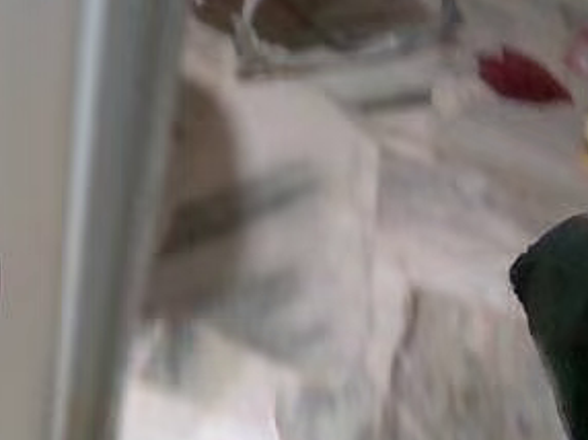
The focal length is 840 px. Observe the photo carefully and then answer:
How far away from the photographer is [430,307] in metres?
1.28

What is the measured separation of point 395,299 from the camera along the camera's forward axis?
1.27 metres

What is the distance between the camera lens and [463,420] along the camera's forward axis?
1136mm

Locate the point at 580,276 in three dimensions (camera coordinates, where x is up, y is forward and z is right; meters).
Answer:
(-0.006, 0.094, 0.031)

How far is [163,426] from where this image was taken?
988 mm

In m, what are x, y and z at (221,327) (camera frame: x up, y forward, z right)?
(-0.146, 1.128, -0.101)

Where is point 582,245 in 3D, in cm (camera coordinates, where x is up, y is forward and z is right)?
(-0.3, 9.6, 3.2)

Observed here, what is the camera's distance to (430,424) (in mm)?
1113

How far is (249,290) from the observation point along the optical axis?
1.19 meters

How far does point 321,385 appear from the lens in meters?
1.11

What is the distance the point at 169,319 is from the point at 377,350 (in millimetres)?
294

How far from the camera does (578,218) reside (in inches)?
4.00

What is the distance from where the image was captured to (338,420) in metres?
1.07
